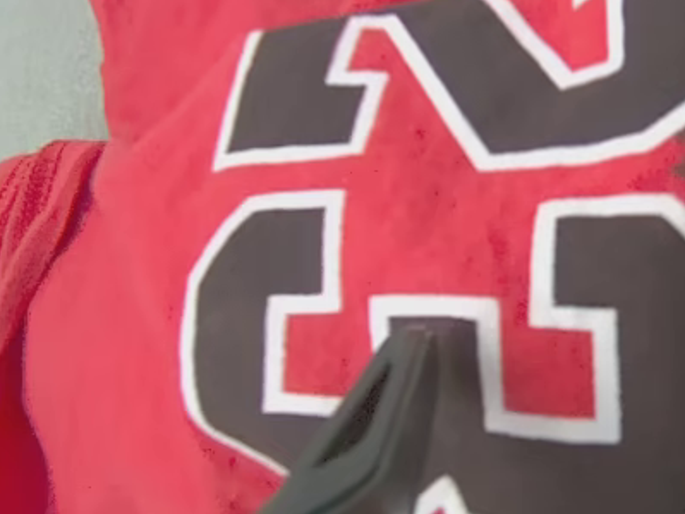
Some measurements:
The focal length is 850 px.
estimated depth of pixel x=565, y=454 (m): 0.095
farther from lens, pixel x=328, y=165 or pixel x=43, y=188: pixel x=43, y=188
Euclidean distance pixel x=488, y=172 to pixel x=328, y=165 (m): 0.025
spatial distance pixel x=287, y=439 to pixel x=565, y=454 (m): 0.041
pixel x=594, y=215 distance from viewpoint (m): 0.097
